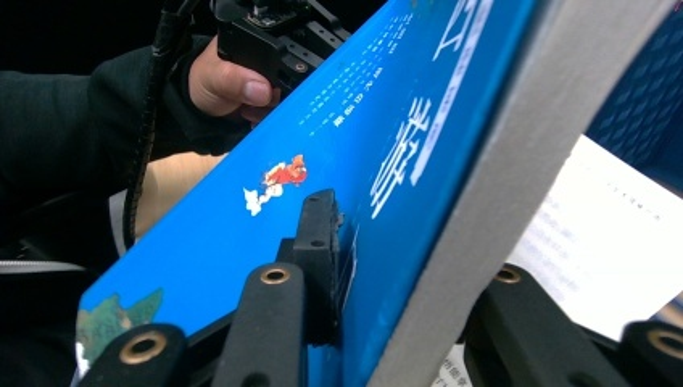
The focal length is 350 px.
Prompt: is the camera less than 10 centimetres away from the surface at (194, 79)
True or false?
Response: False.

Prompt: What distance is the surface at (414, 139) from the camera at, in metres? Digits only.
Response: 0.079

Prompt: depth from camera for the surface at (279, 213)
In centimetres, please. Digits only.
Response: 15.6

